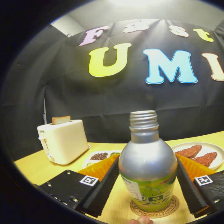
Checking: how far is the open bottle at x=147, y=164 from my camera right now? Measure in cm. 8 cm
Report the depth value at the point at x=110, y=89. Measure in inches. 23 in
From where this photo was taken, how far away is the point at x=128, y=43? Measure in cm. 56 cm
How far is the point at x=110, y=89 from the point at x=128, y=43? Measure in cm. 41 cm
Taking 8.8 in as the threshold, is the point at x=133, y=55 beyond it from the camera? Yes
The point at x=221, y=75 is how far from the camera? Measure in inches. 14 in
